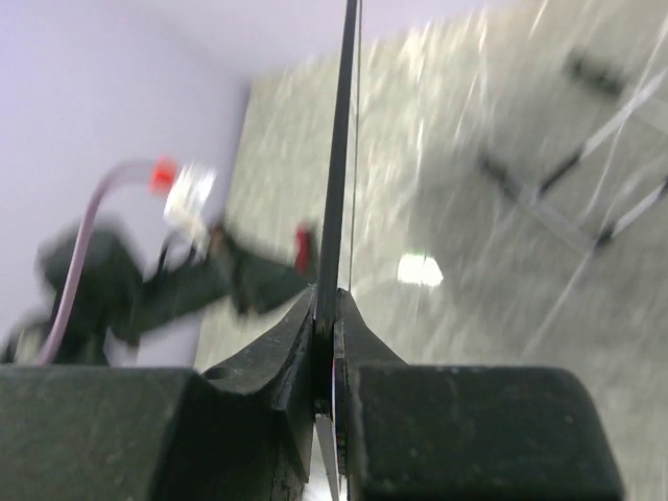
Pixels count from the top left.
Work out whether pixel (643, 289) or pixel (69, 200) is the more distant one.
Pixel (69, 200).
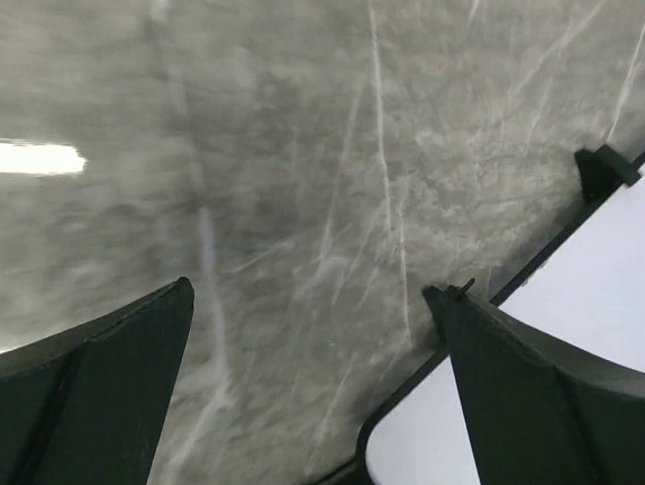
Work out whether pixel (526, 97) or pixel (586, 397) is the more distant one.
Pixel (526, 97).
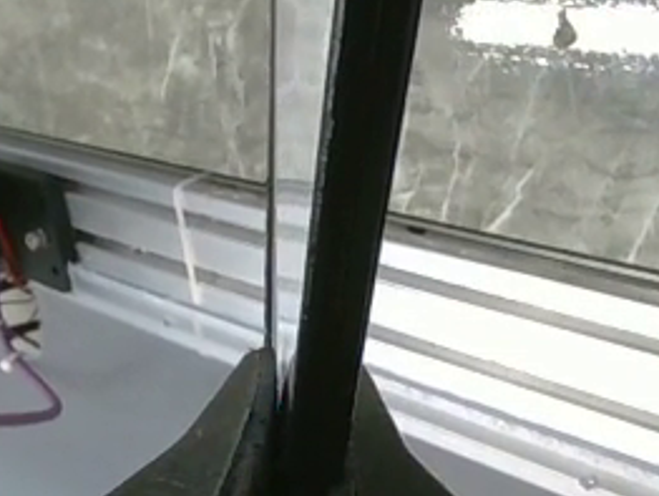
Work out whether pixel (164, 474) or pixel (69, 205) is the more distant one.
Pixel (69, 205).
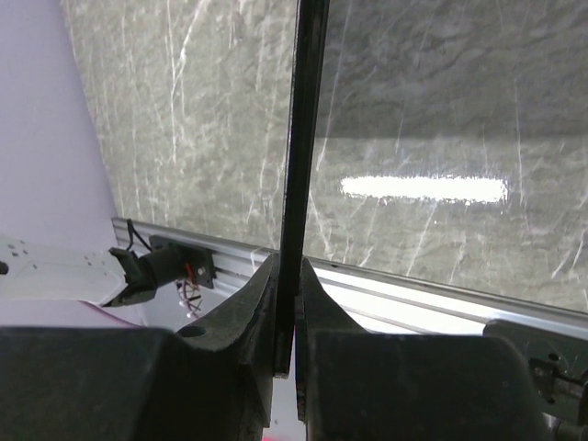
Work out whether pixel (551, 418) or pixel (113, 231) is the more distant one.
Pixel (113, 231).
